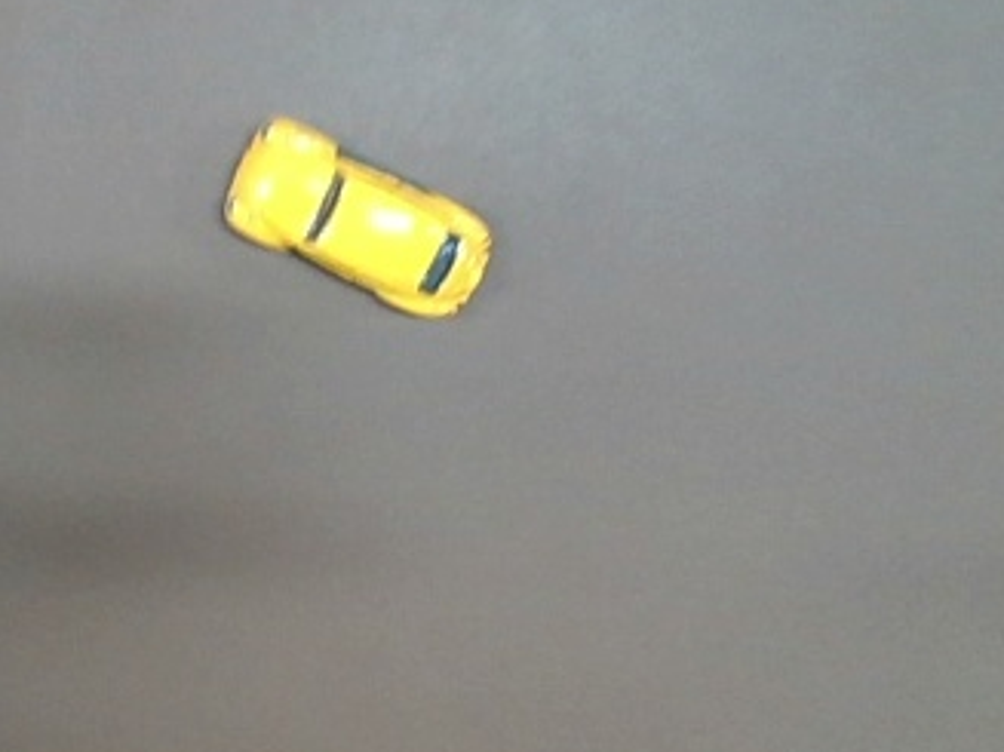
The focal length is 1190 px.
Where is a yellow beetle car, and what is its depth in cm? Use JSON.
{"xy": [385, 234], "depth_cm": 45.0}
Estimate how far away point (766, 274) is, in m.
0.49
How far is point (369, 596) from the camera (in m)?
0.51
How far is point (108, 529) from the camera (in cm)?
50.3
